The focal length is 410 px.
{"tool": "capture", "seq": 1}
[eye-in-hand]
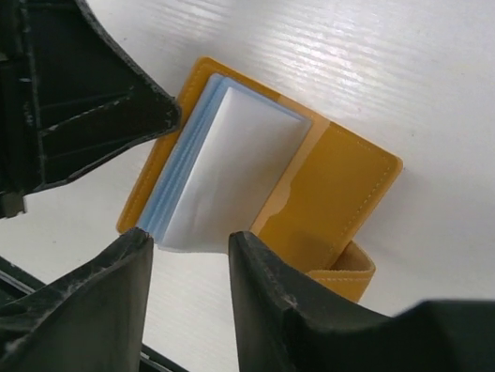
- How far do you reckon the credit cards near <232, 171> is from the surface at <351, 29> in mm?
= 102
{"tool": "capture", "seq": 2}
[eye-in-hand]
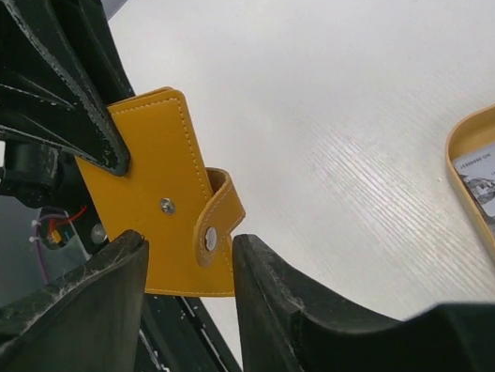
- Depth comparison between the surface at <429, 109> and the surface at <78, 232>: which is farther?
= surface at <78, 232>
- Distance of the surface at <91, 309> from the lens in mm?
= 77
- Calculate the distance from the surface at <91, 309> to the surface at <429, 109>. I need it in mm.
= 425
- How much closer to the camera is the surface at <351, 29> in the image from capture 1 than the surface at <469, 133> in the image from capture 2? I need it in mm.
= 164
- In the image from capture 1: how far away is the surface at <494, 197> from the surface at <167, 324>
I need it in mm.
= 214
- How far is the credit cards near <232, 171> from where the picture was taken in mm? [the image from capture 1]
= 211
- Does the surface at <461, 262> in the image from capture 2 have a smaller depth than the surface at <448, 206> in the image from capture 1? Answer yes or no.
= No
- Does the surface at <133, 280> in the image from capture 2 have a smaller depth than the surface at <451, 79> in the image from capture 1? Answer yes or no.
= Yes
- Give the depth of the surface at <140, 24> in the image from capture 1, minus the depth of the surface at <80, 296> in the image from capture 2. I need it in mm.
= 173
